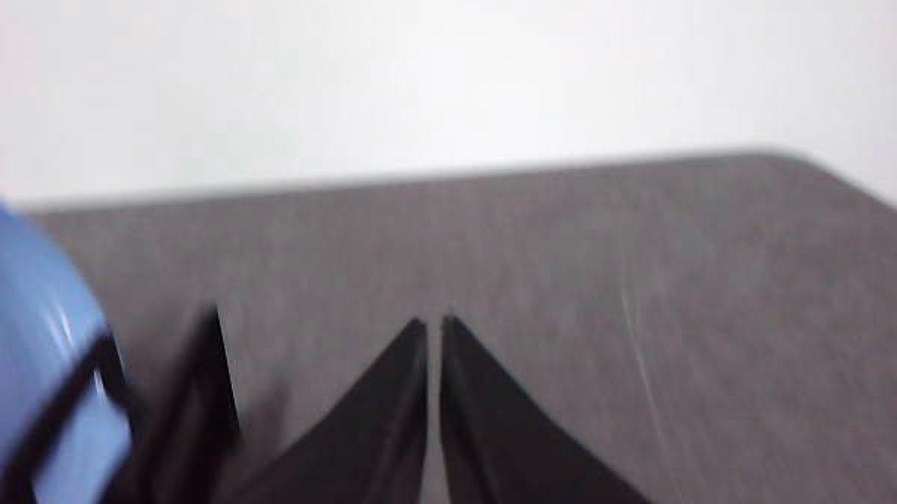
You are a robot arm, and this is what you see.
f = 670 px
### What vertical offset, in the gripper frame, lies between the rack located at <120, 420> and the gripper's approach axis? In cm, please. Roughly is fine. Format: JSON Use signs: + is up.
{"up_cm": -16}

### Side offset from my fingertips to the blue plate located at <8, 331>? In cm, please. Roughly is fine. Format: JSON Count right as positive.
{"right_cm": -21}

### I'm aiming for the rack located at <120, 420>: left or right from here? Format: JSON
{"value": "left"}

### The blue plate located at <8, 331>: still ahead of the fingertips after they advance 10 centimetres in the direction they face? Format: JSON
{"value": true}

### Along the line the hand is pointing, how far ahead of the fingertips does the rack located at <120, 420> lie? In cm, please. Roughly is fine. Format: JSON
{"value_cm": 17}

